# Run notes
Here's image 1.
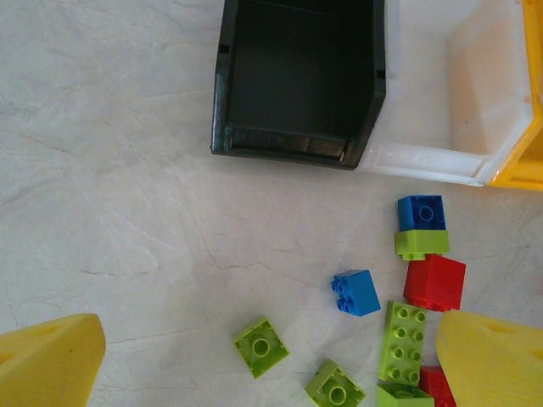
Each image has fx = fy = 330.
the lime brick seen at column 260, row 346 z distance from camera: 25.0 cm
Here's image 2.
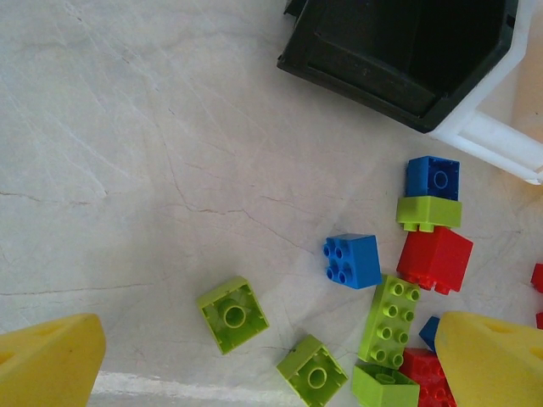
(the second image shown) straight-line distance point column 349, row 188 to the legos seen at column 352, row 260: 6.0 cm
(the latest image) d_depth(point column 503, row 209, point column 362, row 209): 4.9 cm
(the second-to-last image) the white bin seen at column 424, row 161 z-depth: 27.3 cm
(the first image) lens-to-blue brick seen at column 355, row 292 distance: 25.4 cm
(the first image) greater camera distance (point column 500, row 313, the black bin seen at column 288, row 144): Point column 500, row 313
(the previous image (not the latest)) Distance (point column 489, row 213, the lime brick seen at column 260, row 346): 25.3 cm
